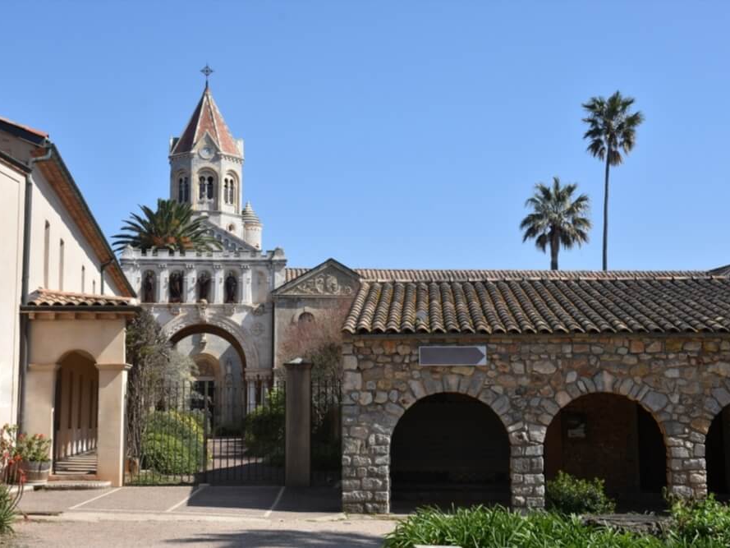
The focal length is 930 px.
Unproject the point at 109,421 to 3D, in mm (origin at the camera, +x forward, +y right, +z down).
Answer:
(18830, -5200, 3010)

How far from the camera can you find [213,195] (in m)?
79.8

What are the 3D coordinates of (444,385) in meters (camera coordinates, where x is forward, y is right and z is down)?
(15.56, 1.33, 1.87)

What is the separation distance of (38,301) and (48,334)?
28.6 inches

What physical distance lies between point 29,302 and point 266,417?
1375cm

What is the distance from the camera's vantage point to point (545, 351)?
15694mm

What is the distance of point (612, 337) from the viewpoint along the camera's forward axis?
1566 centimetres

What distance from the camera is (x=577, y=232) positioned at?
5829 centimetres

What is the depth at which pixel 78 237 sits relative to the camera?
85.1ft

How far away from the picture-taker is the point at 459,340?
1566cm

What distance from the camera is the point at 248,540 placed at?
41.3 ft

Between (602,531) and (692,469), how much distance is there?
5464 mm

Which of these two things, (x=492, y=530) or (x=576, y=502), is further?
(x=576, y=502)

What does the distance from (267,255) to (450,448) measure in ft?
136

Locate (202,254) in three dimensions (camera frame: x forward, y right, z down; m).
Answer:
(58.79, -10.32, -1.25)

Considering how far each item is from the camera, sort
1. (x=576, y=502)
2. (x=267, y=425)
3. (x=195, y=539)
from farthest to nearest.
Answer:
(x=267, y=425) > (x=576, y=502) > (x=195, y=539)

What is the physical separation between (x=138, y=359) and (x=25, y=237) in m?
4.72

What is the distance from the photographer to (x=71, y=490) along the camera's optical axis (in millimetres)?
18276

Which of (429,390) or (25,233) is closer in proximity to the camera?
(429,390)

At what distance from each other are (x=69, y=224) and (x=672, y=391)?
15965mm

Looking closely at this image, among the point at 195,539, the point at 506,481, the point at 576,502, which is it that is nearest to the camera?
the point at 195,539

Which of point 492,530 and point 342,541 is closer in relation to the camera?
point 492,530

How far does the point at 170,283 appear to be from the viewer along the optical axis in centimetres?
5854
